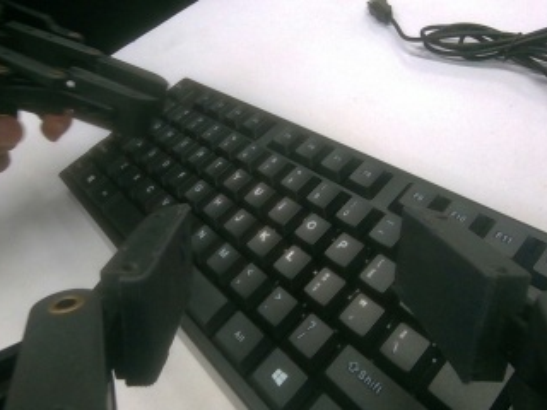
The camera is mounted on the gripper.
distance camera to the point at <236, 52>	13.7 in
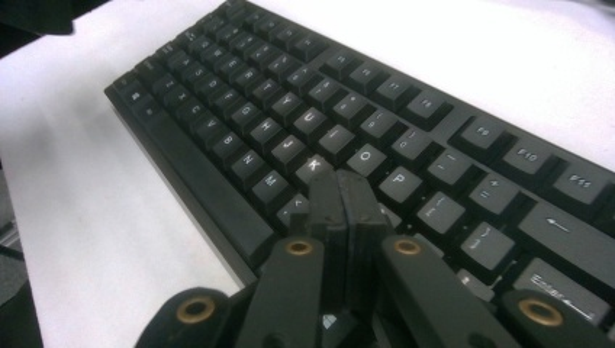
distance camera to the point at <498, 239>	4.3 in
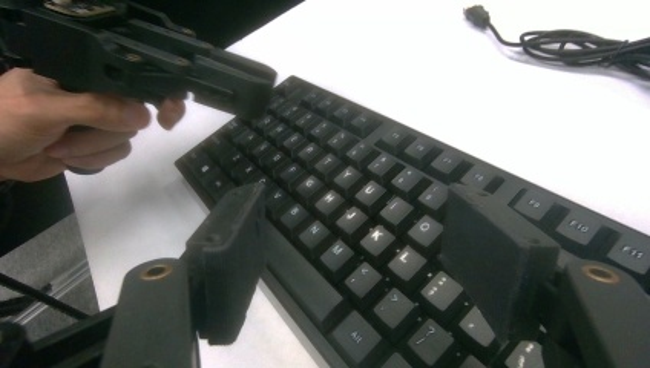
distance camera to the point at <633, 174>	6.8 in
